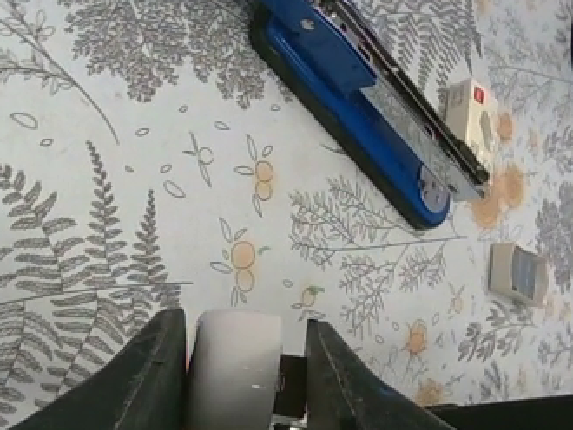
The lateral correction needed for the small white box @ <467, 104> is to the right.
To be level with the small white box @ <467, 104>, the gripper must still advance 21.9cm.
Measured from the fingertips, the white oblong block @ <237, 352> is 2.0cm away.
